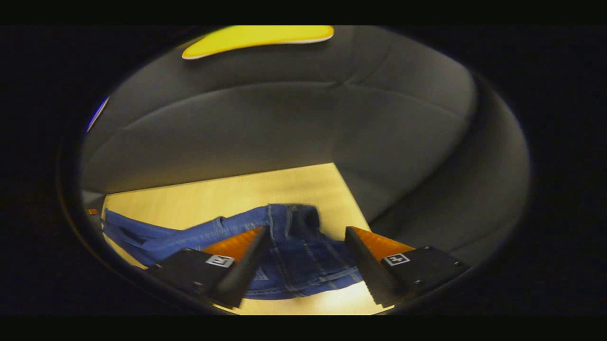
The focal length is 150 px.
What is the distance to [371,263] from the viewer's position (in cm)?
7.2

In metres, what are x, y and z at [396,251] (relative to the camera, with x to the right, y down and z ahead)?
(0.071, 0.061, 0.077)

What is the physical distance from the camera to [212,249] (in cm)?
8.4

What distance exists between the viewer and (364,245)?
101 mm

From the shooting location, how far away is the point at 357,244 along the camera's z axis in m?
0.107

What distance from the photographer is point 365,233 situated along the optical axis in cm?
12.7

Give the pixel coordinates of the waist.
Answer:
(303,236)

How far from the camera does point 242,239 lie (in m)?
0.115

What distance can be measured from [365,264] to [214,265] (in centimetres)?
10.5

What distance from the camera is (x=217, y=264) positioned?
61 mm

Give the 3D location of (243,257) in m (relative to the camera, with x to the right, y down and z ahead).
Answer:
(-0.043, 0.062, 0.082)

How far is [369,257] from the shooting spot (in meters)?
0.080
